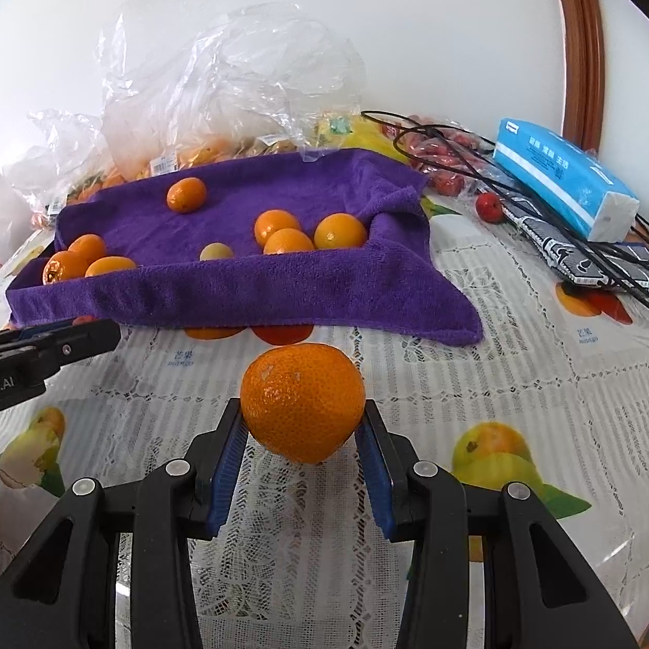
### Can you estimate how wide the orange at x=302, y=395 actually is?
a. 0.009 meters
b. 0.005 meters
c. 0.019 meters
d. 0.040 meters
d.

### The blue tissue pack is how far from the camera?
a. 0.447 meters
b. 0.207 meters
c. 2.080 meters
d. 0.965 meters
b.

### What's the camera's distance to the purple towel?
a. 0.105 meters
b. 0.156 meters
b.

### Tell me the distance from the viewpoint to the orange at x=302, y=395.
a. 0.245 meters
b. 0.151 meters
c. 0.399 meters
d. 0.093 meters
d.

